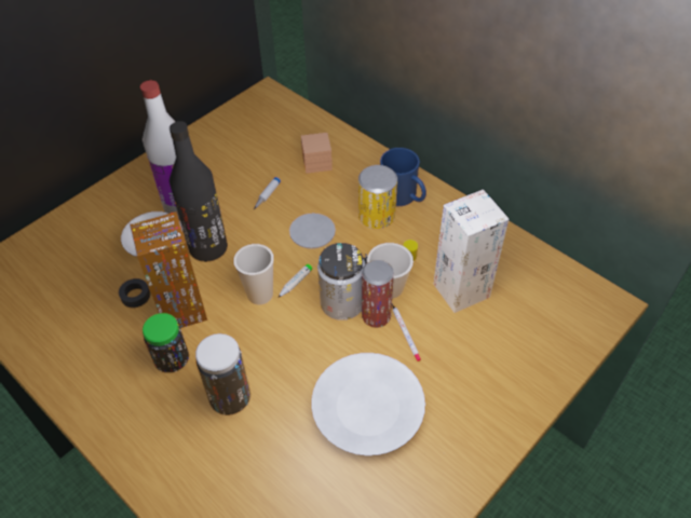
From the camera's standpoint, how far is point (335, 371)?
1192 mm

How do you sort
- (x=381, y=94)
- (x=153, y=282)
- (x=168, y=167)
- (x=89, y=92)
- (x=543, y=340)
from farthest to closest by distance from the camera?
(x=381, y=94) → (x=89, y=92) → (x=168, y=167) → (x=543, y=340) → (x=153, y=282)

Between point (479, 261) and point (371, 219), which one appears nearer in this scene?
point (479, 261)

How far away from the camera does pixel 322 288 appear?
1227mm

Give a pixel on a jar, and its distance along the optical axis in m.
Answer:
(165,342), 1.143 m

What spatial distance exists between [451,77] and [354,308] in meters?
0.57

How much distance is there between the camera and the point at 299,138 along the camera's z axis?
1588 millimetres

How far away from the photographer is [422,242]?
1391 millimetres

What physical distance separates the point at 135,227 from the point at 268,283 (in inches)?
9.88

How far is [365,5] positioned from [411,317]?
716mm

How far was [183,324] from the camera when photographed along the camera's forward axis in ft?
4.15

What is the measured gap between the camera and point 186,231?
4.305ft

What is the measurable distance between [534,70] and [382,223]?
40.5 cm

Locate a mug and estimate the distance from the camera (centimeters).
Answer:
(407, 180), 139.9 centimeters

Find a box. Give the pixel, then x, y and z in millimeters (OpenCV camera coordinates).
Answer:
[168,269], at (-284, 16, 1146)

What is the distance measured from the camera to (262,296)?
1.28m

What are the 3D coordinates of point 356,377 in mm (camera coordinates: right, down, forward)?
(19, 198, 1197)

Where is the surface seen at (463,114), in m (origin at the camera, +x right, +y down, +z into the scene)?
(0.255, -0.311, 1.538)

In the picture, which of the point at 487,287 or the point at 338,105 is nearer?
the point at 487,287

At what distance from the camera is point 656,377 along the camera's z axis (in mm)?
2124
